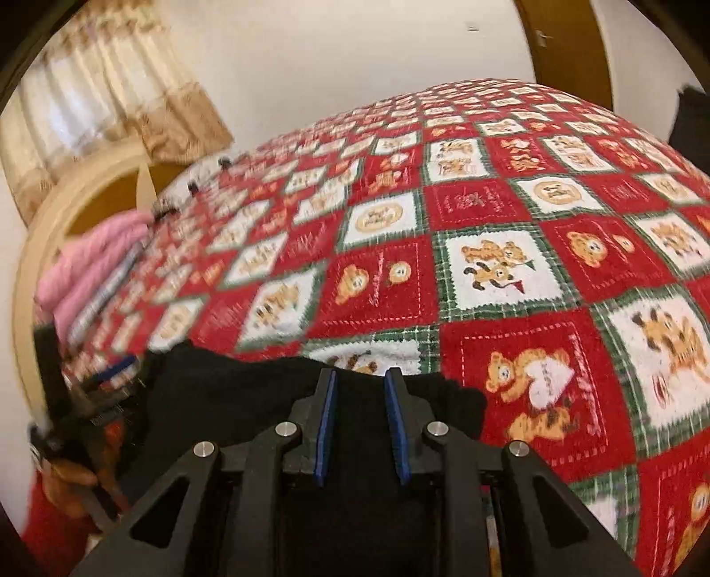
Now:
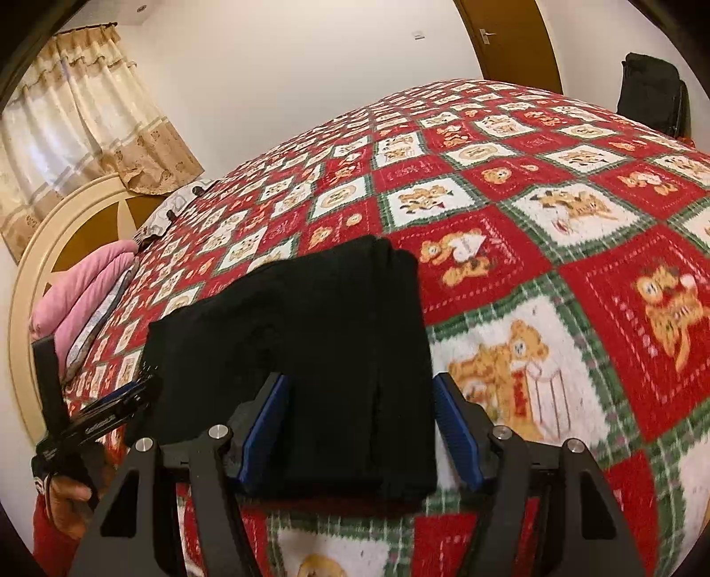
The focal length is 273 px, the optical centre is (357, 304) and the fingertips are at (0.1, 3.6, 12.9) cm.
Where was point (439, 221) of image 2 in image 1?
[517, 319]
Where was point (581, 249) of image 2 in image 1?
[669, 434]
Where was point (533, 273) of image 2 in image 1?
[613, 463]
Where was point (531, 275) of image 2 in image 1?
[611, 466]
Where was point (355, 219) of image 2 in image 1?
[401, 272]
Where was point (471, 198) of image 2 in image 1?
[557, 283]
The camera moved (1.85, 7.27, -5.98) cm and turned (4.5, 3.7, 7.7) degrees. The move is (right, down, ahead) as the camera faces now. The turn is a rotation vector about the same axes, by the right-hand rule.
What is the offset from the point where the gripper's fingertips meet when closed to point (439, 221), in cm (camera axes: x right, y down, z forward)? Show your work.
In image 1: (517, 319)
Lens distortion: large, but it has little effect on this depth
Without the rotation = (517, 319) rotated by (-4.5, -3.7, -7.7) degrees = (497, 320)
Parallax in y = 320 - 221 = 99 px
Pixels from centre = 320 - 304 = 16 px
Depth = (focal length * move down - pixels from centre * move ahead) / parallax = (273 * 7.27 - 16 * (-5.98)) / 99 = (1984.71 - (-95.68)) / 99 = 2080.39 / 99 = 21.0 cm
Right of the camera ~ 6.8 cm
Down from the camera ~ -6.9 cm
Offset = (right, down, depth) - fingertips = (6.8, -6.9, 21.0) - (0.1, 3.6, 12.9) = (6.7, -10.5, 8.1) cm
Would the fingertips close on that exact spot? no
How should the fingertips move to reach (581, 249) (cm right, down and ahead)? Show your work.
In image 1: (669, 434)
Lens distortion: too large to triangulate
Estimated depth ~ 11.2 cm
Right of the camera ~ 12.6 cm
Down from the camera ~ -3.1 cm
Offset = (right, down, depth) - fingertips = (12.6, -3.1, 11.2) - (0.1, 3.6, 12.9) = (12.5, -6.7, -1.7) cm
Would the fingertips close on that exact spot? no
